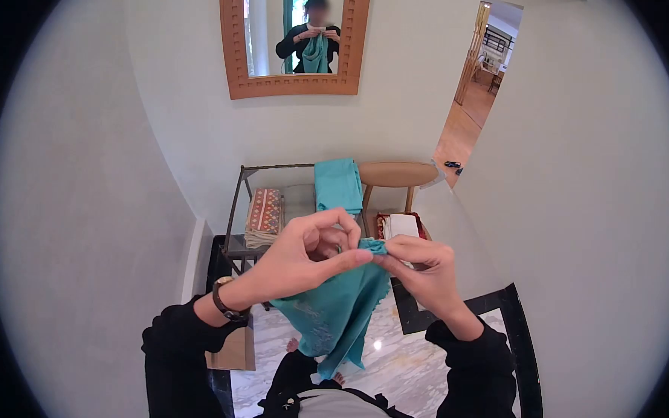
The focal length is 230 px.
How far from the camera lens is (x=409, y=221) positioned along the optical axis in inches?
48.20

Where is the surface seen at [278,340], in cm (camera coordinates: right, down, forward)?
(-37.9, 86.4, 132.3)

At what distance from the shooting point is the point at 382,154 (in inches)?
43.40

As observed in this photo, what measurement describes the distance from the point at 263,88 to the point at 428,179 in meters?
0.95

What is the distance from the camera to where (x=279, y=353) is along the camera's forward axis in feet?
4.09

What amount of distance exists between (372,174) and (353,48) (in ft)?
2.01

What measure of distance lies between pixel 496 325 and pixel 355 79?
6.555 ft

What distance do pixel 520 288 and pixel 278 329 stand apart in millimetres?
1924

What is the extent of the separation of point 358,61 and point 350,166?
19.23 inches

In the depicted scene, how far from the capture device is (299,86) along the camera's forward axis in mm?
856

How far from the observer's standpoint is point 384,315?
4.797ft

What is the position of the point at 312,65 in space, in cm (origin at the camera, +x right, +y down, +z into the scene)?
(-17.3, -107.0, 148.0)

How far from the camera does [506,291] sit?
1.59 m

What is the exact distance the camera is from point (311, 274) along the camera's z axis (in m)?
0.20

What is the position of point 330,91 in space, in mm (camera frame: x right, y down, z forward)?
(-19, -494, 888)

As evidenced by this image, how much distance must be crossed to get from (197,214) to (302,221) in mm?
1597

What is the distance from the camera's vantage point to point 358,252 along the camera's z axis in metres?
0.21

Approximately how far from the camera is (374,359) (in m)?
1.28
